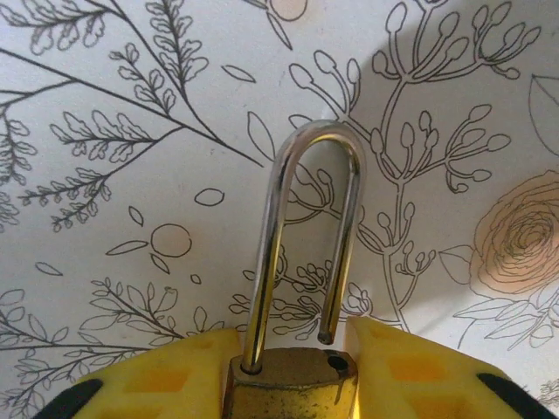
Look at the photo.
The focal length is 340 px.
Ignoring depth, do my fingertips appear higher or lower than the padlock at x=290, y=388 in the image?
higher
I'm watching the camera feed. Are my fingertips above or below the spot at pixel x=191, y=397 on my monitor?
above
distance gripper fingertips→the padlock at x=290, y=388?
20 mm
